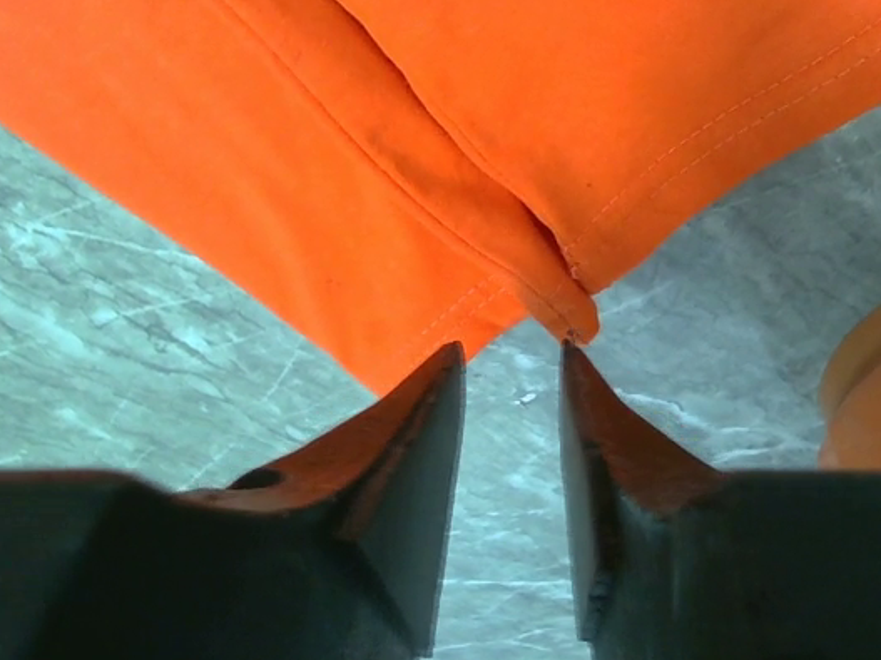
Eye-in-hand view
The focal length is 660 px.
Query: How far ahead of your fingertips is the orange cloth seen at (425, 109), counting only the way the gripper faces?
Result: 0.058 metres.
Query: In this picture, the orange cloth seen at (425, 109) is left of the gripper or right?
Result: For the orange cloth seen at (425, 109), it's left.
